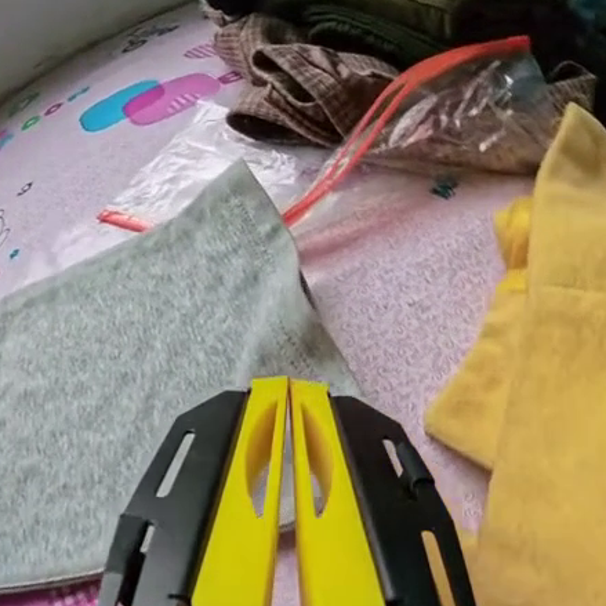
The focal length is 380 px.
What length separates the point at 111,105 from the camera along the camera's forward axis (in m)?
0.539

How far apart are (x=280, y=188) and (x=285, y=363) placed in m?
0.181

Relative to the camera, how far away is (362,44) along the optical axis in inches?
14.30

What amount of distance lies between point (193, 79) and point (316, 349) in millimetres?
506

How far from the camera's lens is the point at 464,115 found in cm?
29.5

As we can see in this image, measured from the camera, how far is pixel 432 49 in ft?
1.063

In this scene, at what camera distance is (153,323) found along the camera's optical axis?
27.2 cm

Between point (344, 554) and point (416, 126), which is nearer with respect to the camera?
point (344, 554)

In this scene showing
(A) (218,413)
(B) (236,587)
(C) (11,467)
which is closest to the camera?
(B) (236,587)

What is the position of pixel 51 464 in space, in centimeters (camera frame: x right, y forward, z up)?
(-17.8, 21.9, -10.7)

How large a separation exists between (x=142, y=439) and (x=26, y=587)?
143mm

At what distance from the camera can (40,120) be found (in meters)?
0.589

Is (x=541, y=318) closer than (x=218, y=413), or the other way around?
(x=218, y=413)

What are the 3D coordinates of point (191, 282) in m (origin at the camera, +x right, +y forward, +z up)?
(-0.084, 0.285, 0.017)

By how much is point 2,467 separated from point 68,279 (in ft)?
0.568

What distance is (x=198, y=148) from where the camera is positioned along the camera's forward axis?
0.408m

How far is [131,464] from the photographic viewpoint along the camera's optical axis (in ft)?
0.705

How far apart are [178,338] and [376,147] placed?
0.720 feet

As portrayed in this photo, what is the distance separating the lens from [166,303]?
28.0 cm

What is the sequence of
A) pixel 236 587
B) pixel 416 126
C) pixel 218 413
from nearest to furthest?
pixel 236 587, pixel 218 413, pixel 416 126

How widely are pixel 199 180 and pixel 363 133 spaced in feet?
0.556

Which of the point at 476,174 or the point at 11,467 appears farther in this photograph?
the point at 476,174

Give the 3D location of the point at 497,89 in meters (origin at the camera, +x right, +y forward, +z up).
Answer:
(0.165, 0.290, 0.190)
